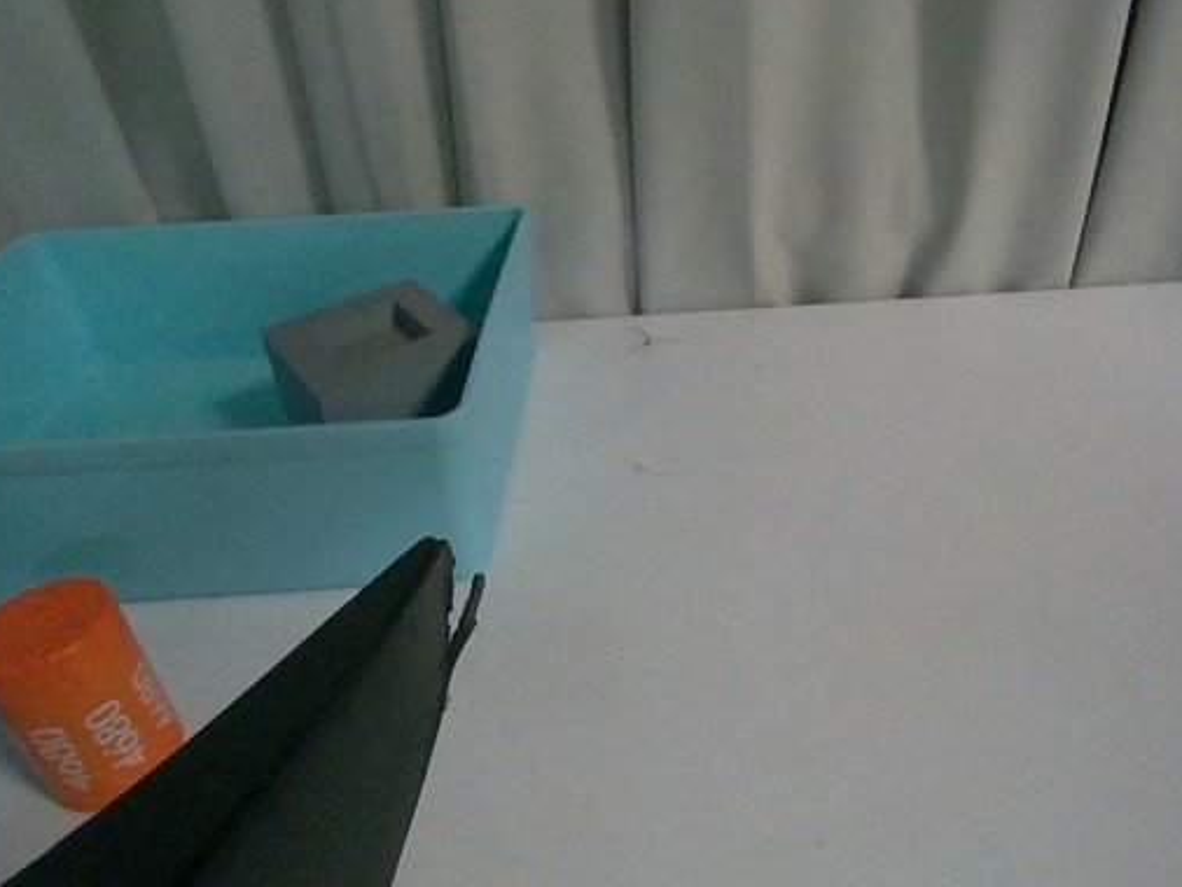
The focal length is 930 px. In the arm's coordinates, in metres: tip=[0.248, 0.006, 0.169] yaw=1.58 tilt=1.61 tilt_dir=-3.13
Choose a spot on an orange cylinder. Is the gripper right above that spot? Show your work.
Orange cylinder: pixel (71, 689)
Spot straight below the gripper: below the picture
Offset right in the picture ≈ -0.240 m
Offset up in the picture ≈ 0.147 m
Picture right, in the arm's axes = (cos(yaw), sin(yaw)) = (cos(1.58), sin(1.58)) = (-0.009, 1.000)
Picture up, in the arm's axes = (-sin(yaw), cos(yaw)) = (-1.000, -0.009)
Move = offset right × picture right + offset up × picture up = -0.240 × (-0.009, 1.000) + 0.147 × (-1.000, -0.009) = (-0.145, -0.241) m
Goal = tip + move = (0.248, 0.006) + (-0.145, -0.241) = (0.103, -0.235) m
Length of the move = √((-0.145)² + (-0.241)²) = 0.281 m
Lined up (within 0.02 m)? 0.281 ≥ 0.02, so no
